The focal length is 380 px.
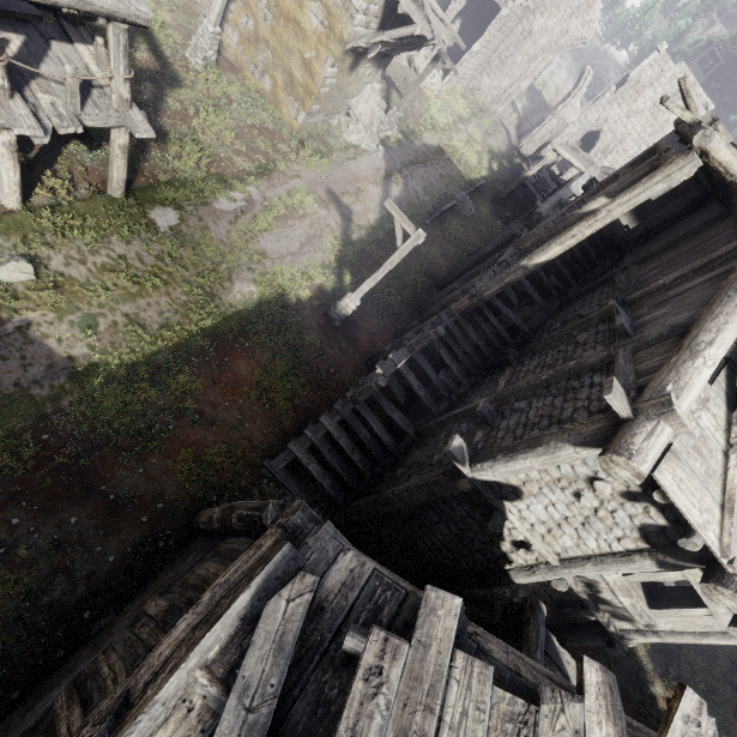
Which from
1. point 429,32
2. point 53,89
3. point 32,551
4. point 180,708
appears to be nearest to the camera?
point 180,708

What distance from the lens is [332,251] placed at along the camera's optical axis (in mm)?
15907

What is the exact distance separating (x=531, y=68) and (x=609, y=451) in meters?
37.7

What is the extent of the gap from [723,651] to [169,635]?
18935 millimetres

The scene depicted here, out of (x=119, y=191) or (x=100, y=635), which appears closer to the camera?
(x=100, y=635)

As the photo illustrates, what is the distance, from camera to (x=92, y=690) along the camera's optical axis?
449cm

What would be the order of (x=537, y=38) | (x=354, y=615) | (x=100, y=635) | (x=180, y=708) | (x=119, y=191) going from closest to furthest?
(x=180, y=708), (x=354, y=615), (x=100, y=635), (x=119, y=191), (x=537, y=38)

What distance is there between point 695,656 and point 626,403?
46.1 ft

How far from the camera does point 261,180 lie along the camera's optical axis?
49.7 feet

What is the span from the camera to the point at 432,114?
2721 cm

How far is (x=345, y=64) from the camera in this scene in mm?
16368

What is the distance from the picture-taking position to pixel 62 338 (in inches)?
350

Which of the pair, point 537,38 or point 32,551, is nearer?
point 32,551

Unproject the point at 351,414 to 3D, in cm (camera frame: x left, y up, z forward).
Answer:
(48, -130, 1090)

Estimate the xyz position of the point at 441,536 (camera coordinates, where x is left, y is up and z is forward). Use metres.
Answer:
(-1.68, -3.86, 8.78)

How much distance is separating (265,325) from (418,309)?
7.78 meters

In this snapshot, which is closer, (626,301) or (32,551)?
(32,551)

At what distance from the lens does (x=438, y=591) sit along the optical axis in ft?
12.9

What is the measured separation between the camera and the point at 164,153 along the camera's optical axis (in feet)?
44.0

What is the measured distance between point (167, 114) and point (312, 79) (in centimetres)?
610

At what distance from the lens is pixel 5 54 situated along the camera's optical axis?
289 inches

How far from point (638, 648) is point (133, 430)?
16910 millimetres

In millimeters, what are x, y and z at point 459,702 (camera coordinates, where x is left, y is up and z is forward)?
(-790, -2903, 3310)
